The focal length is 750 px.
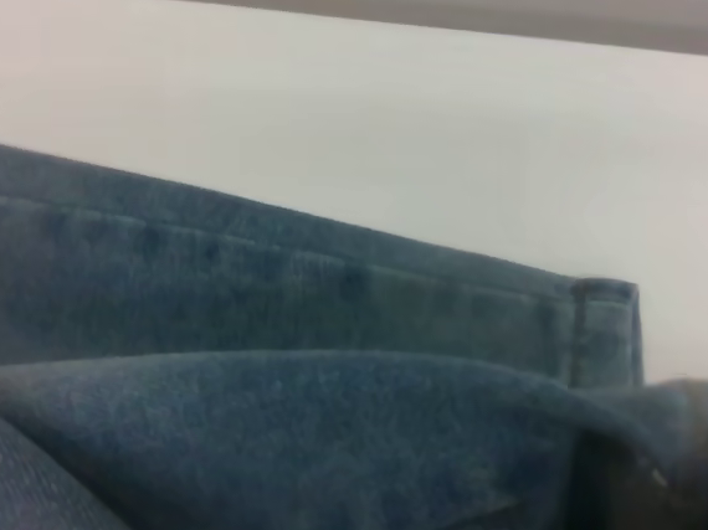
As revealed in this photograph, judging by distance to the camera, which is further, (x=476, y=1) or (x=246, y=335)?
(x=476, y=1)

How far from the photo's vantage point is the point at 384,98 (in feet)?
0.935

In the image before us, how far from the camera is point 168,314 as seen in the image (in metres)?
0.249

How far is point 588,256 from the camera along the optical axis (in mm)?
259

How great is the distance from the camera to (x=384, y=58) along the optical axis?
29.1 centimetres

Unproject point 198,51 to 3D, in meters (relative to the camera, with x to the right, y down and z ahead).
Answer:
(-0.060, -0.082, 0.293)

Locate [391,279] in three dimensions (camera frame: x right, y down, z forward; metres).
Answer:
(0.013, 0.005, 0.250)

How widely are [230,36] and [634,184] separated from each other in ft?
0.527

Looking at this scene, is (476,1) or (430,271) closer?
(430,271)

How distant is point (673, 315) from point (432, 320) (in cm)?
8.0

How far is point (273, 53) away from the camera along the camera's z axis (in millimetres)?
293

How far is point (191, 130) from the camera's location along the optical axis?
0.278 metres

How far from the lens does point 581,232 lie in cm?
26.2

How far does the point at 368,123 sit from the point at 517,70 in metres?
0.061

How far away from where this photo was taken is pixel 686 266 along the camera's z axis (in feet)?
0.847

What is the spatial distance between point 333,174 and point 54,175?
98 millimetres
